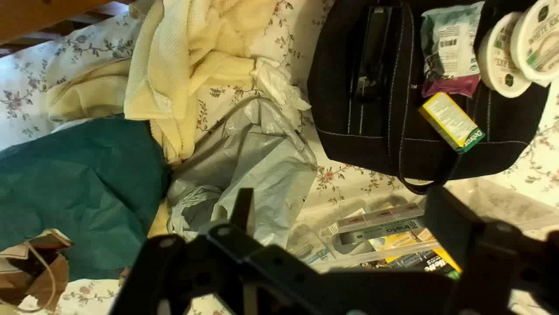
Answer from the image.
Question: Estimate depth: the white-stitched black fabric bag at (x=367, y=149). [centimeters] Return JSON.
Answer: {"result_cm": 56.2}

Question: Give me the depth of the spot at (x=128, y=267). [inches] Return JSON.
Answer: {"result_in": 20.1}

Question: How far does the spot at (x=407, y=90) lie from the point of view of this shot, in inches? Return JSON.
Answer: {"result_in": 20.5}

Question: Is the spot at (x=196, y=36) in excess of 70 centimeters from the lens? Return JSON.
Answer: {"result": false}

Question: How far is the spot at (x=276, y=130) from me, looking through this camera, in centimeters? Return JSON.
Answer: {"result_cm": 61.2}

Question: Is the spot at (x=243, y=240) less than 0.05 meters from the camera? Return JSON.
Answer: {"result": false}

